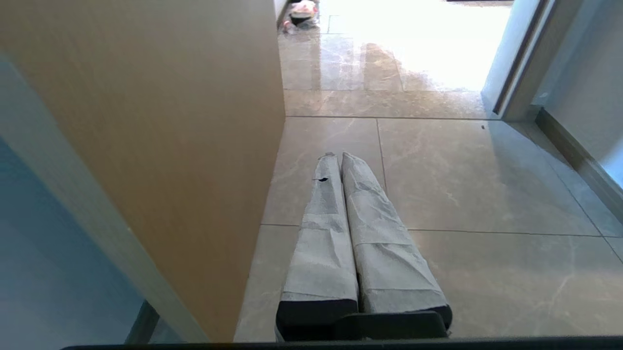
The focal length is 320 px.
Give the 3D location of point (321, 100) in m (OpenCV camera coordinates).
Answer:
(0.046, -0.378, 1.522)

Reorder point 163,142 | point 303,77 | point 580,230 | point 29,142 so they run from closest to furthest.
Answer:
point 29,142 < point 163,142 < point 580,230 < point 303,77

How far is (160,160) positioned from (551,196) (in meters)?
1.165

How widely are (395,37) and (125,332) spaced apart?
213.0 centimetres

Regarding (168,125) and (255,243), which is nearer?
(168,125)

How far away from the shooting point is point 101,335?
0.602 m

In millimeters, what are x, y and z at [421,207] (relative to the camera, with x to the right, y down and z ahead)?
(349, 90, 1017)

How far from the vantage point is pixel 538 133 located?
1.286 metres

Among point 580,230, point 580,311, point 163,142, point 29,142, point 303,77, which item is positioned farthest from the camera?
point 303,77

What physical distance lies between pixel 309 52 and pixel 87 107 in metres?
1.831

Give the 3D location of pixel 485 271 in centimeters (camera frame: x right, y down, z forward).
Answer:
(46.3, 24.8, 84.4)

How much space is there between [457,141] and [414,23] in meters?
1.459

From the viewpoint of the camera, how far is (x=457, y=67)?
5.748 feet

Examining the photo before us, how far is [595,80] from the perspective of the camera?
105.8 centimetres

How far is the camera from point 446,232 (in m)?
0.941

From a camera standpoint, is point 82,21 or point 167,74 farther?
point 167,74

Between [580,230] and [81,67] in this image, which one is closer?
[81,67]

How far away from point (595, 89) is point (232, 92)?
46.62 inches

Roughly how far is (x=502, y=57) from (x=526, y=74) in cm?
16.8

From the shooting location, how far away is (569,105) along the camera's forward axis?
116.8cm

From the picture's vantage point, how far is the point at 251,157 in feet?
2.807

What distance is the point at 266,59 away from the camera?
3.339ft

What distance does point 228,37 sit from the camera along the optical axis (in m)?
0.651
